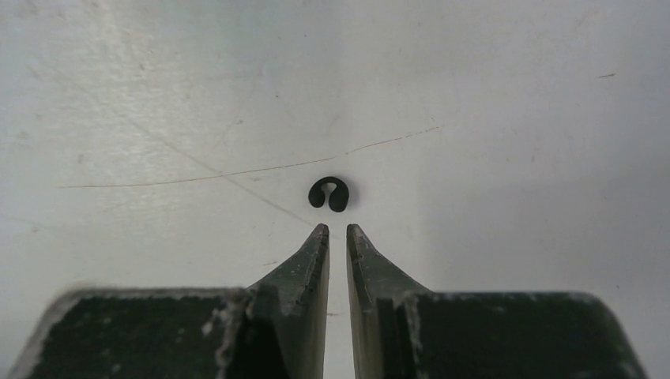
Looking down the gripper's axis, the fingertips are behind the small black earbud near (338,199) by two inches.
